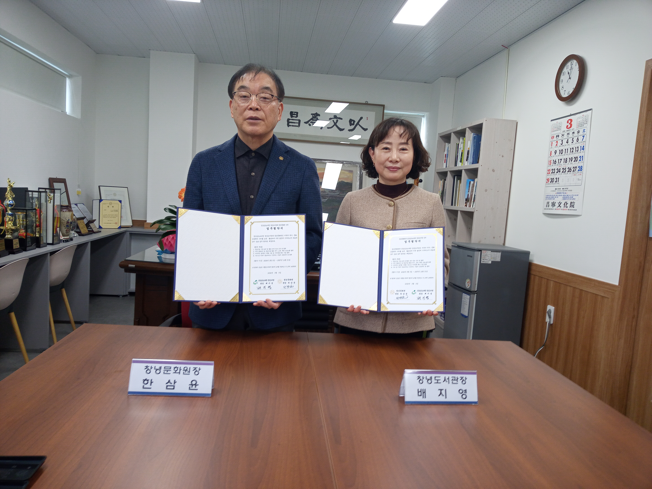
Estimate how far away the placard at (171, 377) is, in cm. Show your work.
Edge pixels: (129, 376), (213, 379)
Real span ≈ 20.5 cm
Apparent span = sqrt((213 - 129)^2 + (379 - 376)^2) = 84 px
Focal length ≈ 530 px
Depth = focal length * real span / apparent span = 530 * 20.5 / 84 = 129.3 cm
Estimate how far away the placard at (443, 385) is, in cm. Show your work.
Edge pixels: (400, 387), (477, 387)
Real span ≈ 20.3 cm
Apparent span = 477 - 400 = 77 px
Depth = focal length * real span / apparent span = 530 * 20.3 / 77 = 139.7 cm
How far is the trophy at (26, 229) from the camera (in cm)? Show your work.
Edge pixels: (23, 207), (31, 250)
Real span ≈ 30.4 cm
Apparent span = sqrt((31 - 23)^2 + (250 - 207)^2) = 44 px
Depth = focal length * real span / apparent span = 530 * 30.4 / 44 = 366.2 cm
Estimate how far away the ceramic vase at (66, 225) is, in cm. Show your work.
Edge pixels: (66, 204), (66, 241)
Real span ≈ 30.5 cm
Apparent span = 241 - 204 = 37 px
Depth = focal length * real span / apparent span = 530 * 30.5 / 37 = 436.9 cm
